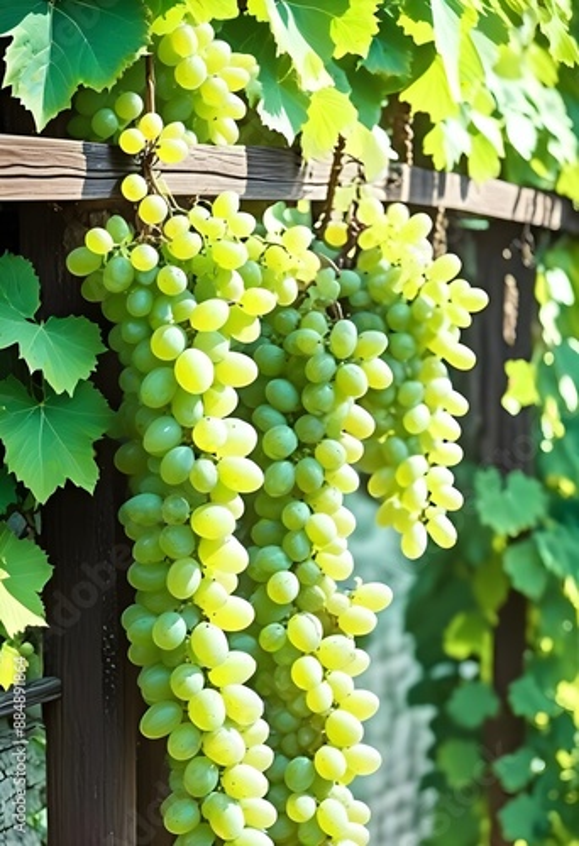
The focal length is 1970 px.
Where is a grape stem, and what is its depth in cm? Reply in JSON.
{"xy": [332, 186], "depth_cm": 110.2}
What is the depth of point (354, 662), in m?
1.01
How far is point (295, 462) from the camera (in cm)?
101.5
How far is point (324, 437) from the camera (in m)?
1.02
